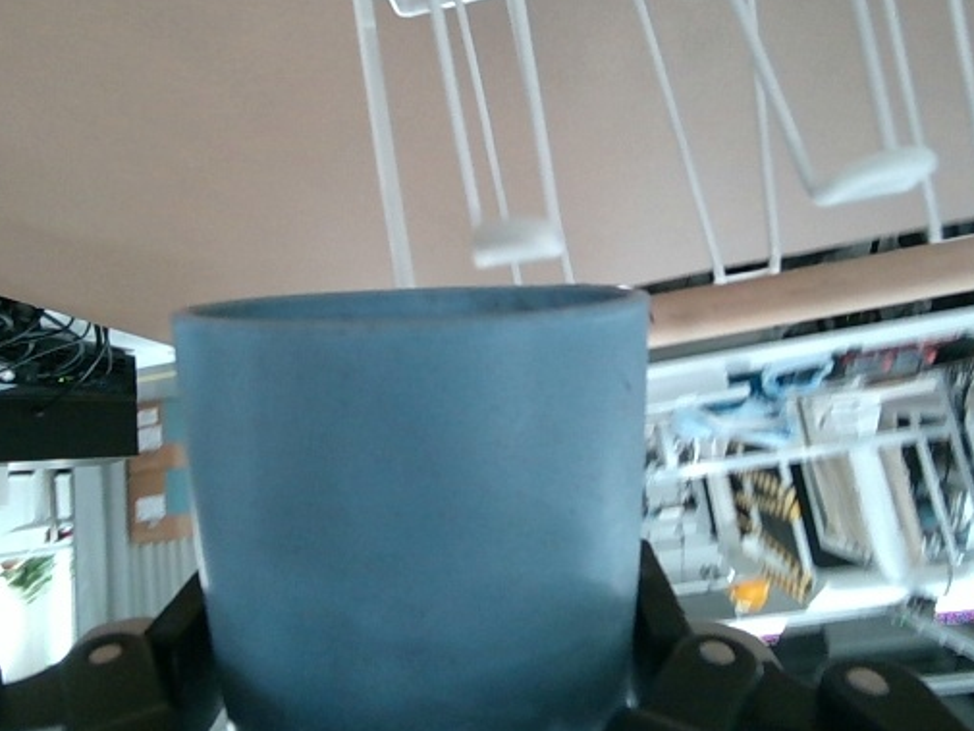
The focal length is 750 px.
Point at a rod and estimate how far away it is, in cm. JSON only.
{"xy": [863, 276], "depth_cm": 19.0}
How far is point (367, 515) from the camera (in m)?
0.089
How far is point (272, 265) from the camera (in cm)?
63.2
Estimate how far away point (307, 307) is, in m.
0.133
